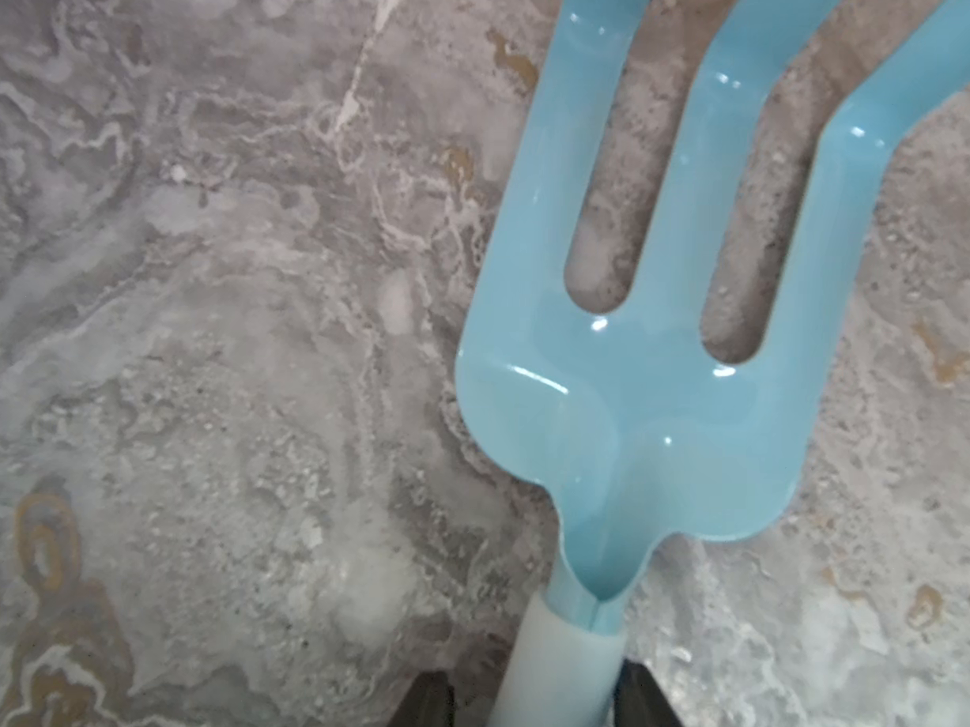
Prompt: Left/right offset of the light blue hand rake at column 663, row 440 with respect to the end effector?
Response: 22 mm to the right.

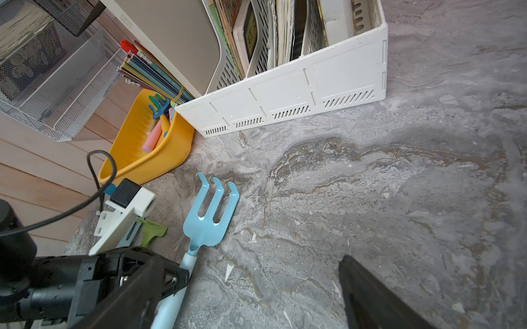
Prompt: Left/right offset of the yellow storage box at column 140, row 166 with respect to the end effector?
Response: 232 mm to the left.

